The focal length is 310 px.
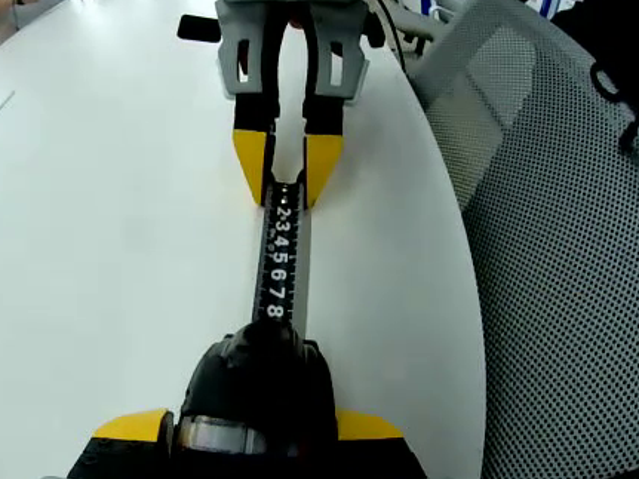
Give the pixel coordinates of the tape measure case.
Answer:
(245, 377)

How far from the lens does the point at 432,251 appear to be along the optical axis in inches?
8.05

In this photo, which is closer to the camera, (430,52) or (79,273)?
(79,273)

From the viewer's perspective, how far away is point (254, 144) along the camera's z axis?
17.7cm

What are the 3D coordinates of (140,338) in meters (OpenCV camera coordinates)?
(-0.100, 0.056, 0.149)

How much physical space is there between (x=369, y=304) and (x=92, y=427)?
0.583 feet

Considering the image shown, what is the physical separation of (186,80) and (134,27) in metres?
0.298

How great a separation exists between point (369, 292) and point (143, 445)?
146 millimetres

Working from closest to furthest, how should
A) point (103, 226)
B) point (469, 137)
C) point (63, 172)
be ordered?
point (103, 226)
point (63, 172)
point (469, 137)

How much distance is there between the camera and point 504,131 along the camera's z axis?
229 millimetres

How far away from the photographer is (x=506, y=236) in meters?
0.213

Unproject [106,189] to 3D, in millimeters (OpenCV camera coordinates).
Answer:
(-162, -43, 200)

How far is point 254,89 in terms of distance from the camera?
16.6 cm

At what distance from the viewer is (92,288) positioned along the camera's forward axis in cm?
15.9

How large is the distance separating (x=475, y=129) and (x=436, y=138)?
4.9 centimetres

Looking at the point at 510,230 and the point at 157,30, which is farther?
the point at 157,30

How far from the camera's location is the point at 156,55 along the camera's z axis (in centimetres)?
32.0

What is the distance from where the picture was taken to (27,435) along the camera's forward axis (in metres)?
0.099
